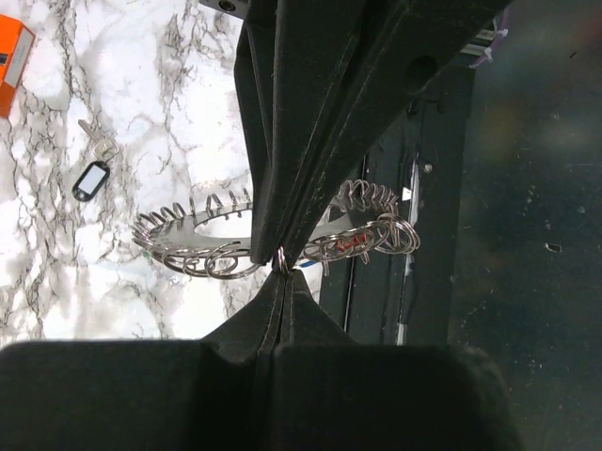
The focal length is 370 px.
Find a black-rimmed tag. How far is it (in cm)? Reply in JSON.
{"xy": [93, 178], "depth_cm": 39.7}
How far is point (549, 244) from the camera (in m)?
0.471
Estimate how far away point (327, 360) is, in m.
0.032
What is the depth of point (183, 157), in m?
0.414
